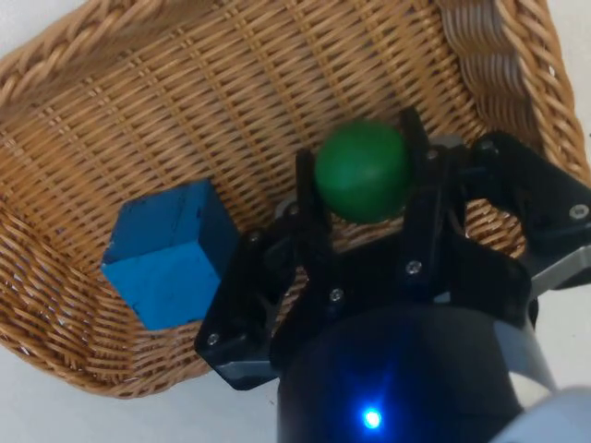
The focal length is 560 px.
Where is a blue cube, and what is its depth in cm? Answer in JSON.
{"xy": [175, 235], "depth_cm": 25.9}
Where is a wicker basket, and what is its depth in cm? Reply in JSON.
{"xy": [138, 97], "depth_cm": 26.7}
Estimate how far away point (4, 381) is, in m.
0.429
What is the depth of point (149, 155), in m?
0.285
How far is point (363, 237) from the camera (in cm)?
30.0
